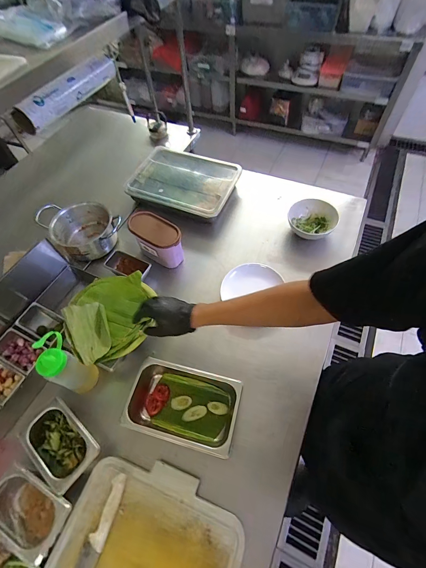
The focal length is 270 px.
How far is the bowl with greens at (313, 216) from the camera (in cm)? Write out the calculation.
Endpoints: (287, 218), (339, 218)
Real size: about 17.6 cm
Size in the image = 339 - 287 = 52 px
Distance from the camera = focal length * real size / size in the image = 270 * 17.6 / 52 = 91.4 cm
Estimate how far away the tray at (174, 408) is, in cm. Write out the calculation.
Endpoints: (131, 388), (235, 421)
Real size: about 26.5 cm
Size in the image = sqrt((235 - 131)^2 + (421 - 388)^2) = 109 px
Distance from the camera = focal length * real size / size in the image = 270 * 26.5 / 109 = 65.6 cm
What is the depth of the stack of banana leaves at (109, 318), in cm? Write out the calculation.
Endpoints: (64, 324), (145, 324)
Real size: about 21.5 cm
Size in the image = 145 - 64 = 81 px
Distance from the camera = focal length * real size / size in the image = 270 * 21.5 / 81 = 71.7 cm
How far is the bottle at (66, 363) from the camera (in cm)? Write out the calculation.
Endpoints: (36, 341), (89, 391)
Real size: about 17.0 cm
Size in the image = sqrt((89 - 36)^2 + (391 - 341)^2) = 73 px
Distance from the camera = focal length * real size / size in the image = 270 * 17.0 / 73 = 62.9 cm
